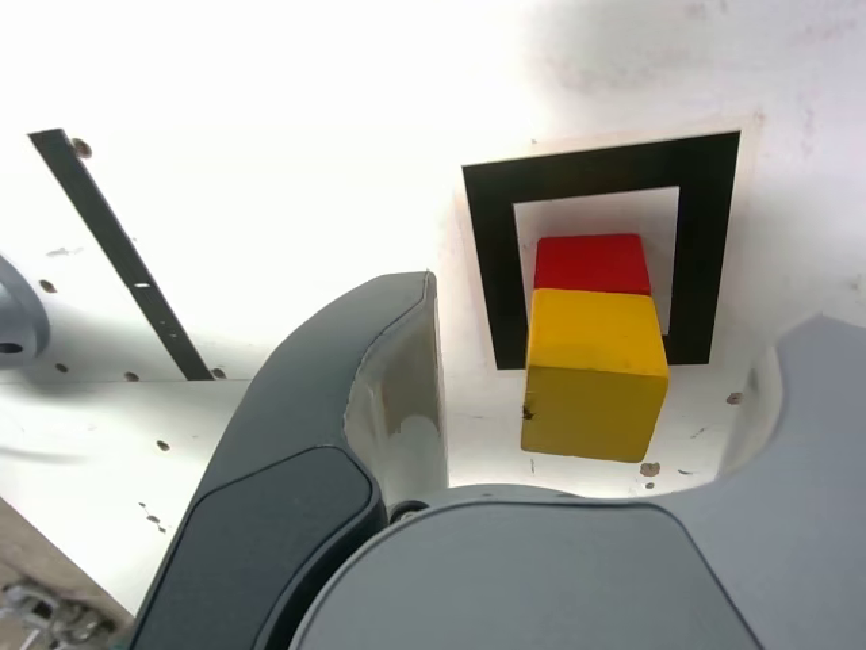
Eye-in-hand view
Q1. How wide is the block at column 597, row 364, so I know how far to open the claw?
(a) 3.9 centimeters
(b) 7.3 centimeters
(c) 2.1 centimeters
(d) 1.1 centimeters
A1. (a) 3.9 centimeters

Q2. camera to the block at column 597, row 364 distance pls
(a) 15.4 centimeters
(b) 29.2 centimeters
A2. (a) 15.4 centimeters

